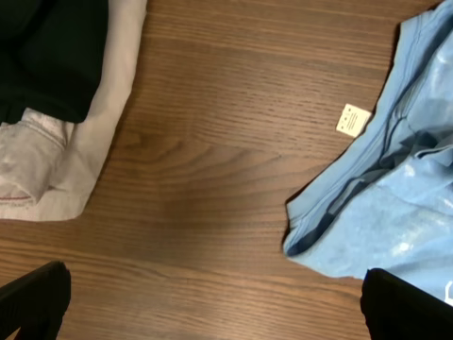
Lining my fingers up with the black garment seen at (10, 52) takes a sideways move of 11.3 centimeters to the left.
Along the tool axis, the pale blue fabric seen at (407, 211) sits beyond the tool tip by 15.6 centimeters.
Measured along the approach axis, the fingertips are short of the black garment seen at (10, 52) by 10.7 centimeters.
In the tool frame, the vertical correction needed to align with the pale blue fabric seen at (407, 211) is 7.8 centimeters down.
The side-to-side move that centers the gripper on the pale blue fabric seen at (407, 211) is 16.8 centimeters to the right.
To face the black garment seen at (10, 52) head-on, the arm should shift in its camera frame up.
